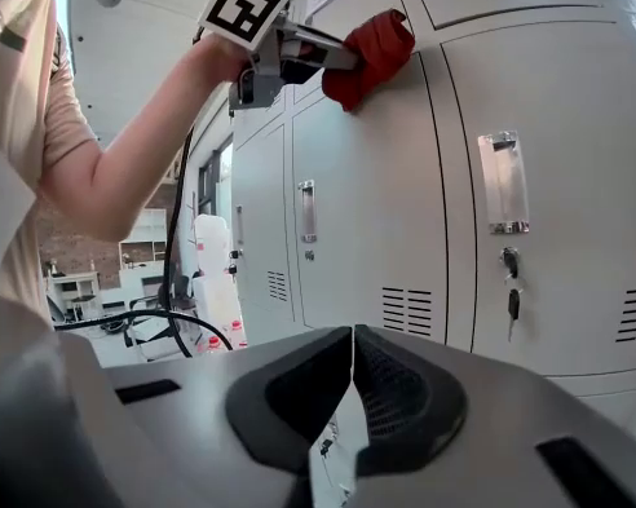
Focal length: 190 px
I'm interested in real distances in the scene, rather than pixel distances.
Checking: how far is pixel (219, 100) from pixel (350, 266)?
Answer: 248.3 centimetres
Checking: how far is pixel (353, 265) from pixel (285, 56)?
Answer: 28.3 centimetres
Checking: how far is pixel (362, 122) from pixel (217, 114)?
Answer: 256.7 centimetres
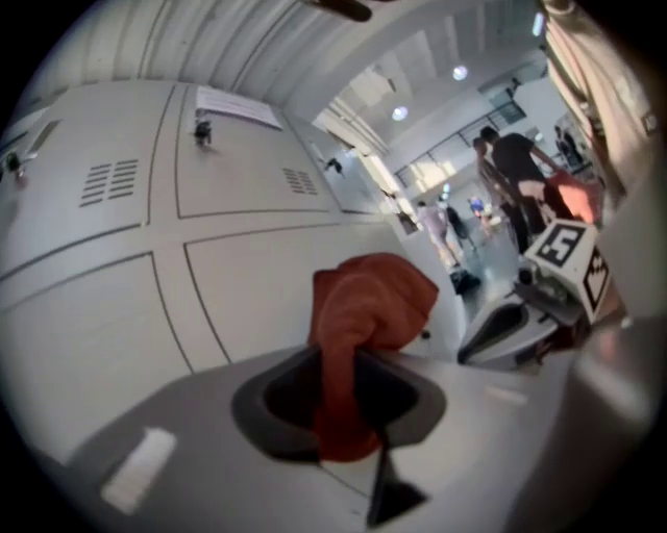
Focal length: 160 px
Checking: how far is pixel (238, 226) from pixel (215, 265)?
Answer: 5.6 centimetres
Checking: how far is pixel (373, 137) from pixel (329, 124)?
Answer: 218.8 centimetres
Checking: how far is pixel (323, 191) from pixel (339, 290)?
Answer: 28.6 centimetres
